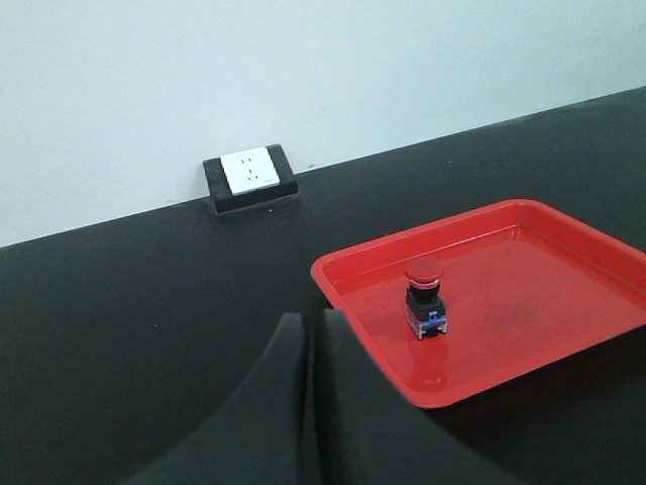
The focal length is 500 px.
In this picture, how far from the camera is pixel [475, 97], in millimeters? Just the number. 1026
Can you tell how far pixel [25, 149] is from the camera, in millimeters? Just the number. 791
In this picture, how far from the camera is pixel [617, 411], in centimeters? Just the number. 40.5
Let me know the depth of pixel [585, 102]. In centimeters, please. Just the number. 111.0
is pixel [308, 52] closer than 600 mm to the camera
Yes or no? No
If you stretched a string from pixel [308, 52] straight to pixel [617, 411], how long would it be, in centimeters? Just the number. 69.4
